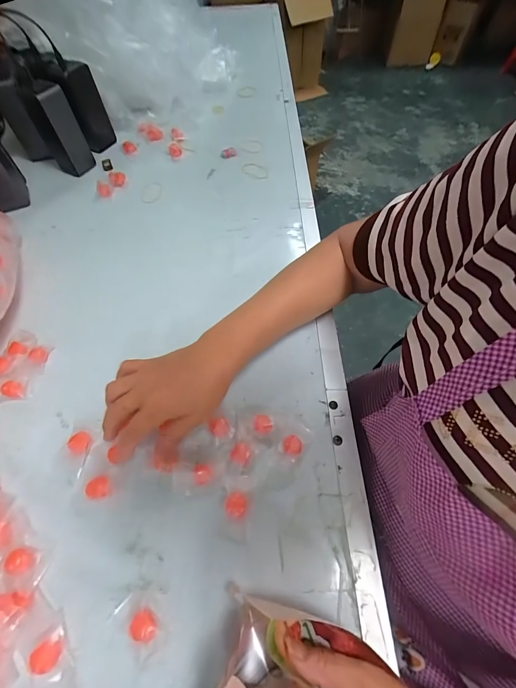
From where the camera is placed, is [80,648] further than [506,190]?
Yes

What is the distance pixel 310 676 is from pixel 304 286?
12.63 inches

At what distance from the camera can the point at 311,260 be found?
35.2 centimetres

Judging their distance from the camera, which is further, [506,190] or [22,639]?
[22,639]

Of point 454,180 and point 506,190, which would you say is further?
point 454,180

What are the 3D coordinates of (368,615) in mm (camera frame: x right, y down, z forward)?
(92, 227, 258)

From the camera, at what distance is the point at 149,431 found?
0.952 ft

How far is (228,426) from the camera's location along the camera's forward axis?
336mm

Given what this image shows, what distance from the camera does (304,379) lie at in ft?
1.213

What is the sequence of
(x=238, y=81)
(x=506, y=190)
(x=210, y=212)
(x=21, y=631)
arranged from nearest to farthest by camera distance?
(x=506, y=190) < (x=21, y=631) < (x=210, y=212) < (x=238, y=81)

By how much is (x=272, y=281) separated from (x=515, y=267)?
219 millimetres

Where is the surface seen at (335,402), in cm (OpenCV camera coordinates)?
(8.9, 6.7, 35.2)

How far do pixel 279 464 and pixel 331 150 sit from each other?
223.1 cm

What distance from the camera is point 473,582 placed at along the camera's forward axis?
0.643 feet

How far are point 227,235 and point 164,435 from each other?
33.6 cm

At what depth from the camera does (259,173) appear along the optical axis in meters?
0.596

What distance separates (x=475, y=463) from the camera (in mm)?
198

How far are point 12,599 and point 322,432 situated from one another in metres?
0.306

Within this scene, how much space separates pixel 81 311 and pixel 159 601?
0.356 meters

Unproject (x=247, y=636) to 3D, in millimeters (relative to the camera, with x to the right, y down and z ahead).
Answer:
(-9, 242, 255)

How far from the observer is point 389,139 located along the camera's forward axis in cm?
198.7

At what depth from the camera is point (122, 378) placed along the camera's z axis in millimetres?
311

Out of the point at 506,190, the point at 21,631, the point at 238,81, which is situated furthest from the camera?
the point at 238,81
